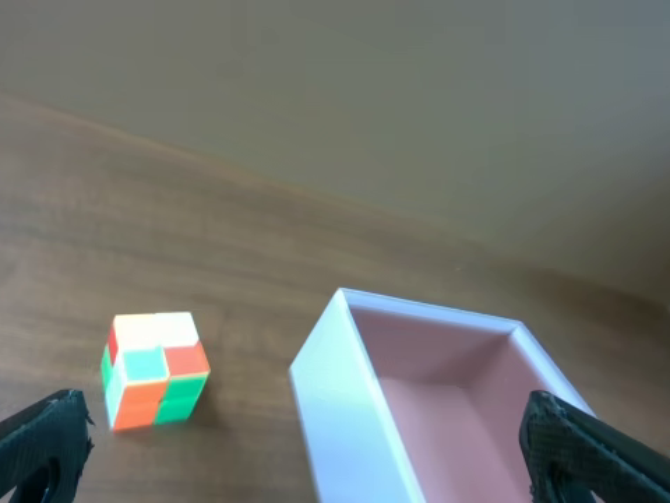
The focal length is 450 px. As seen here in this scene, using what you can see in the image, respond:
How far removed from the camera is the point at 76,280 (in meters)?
0.338

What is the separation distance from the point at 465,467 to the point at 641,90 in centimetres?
58.6

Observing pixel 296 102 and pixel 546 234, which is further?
pixel 546 234

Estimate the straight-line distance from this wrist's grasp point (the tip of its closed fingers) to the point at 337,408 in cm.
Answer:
20.6

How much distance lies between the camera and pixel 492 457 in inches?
15.50

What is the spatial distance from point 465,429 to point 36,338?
349 mm

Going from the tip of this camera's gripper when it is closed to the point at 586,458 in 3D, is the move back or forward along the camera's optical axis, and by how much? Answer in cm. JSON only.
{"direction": "back", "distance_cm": 1.9}

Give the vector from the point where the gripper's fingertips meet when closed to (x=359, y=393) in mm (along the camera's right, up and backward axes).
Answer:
(21, -50, -175)

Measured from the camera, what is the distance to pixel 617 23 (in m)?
0.589

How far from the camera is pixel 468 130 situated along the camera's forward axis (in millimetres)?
646

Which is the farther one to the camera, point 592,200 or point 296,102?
point 592,200

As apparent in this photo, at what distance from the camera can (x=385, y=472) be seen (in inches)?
9.19

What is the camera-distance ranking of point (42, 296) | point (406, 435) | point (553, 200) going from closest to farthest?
point (42, 296), point (406, 435), point (553, 200)

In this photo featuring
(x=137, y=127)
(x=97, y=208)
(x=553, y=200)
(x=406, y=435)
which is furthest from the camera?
(x=553, y=200)

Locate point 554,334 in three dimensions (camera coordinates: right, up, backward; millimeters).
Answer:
(301, -114, -640)

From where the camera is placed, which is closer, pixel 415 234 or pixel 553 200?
pixel 415 234

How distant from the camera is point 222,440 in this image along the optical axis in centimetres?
29.1

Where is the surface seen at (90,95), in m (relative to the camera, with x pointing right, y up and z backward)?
(-0.295, 0.187, -0.524)

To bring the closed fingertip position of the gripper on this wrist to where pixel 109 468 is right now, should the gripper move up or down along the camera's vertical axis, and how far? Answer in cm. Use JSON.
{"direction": "down", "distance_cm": 8.8}

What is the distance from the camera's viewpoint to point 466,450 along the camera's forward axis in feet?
1.265

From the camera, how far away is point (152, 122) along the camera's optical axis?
558mm

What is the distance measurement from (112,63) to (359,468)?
50.3 cm

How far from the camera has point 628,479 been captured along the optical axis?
6.7cm

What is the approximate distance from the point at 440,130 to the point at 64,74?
1.575ft

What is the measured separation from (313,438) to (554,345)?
43.1 cm

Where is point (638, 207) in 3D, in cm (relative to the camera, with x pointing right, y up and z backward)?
(51.3, 7.5, -79.5)
